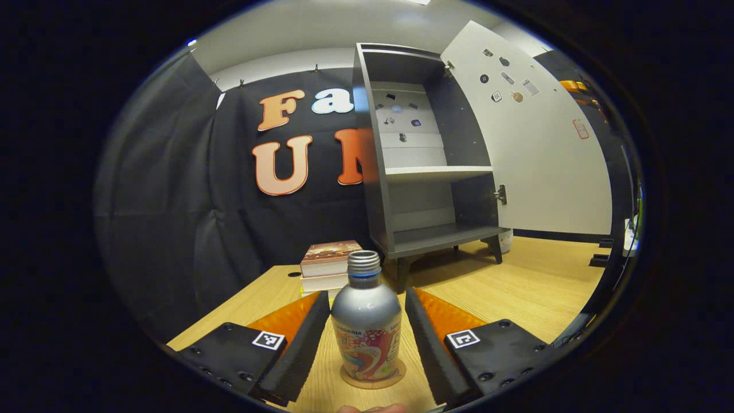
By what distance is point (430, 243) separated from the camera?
41.9cm

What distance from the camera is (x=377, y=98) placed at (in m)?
0.70

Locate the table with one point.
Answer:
(539, 287)

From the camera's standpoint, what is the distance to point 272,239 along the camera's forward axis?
795 mm

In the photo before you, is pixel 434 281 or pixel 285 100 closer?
pixel 434 281

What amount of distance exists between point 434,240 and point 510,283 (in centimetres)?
26.2

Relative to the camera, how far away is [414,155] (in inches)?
27.41

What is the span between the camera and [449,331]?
70mm

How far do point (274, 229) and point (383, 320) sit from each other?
2.693ft

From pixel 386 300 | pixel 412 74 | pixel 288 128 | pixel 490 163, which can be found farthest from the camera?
pixel 288 128

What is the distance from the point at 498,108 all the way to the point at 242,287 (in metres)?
1.34

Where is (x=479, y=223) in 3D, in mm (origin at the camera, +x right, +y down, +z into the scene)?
(399, 64, 551)

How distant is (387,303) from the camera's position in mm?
115

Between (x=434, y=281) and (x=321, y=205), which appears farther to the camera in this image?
(x=321, y=205)

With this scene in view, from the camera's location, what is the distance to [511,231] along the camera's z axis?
1.589 ft

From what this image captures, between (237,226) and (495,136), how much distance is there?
3.747 ft

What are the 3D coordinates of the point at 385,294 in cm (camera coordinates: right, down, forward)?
(1.4, 7.3, 12.1)

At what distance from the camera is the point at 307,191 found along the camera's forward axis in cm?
79.3
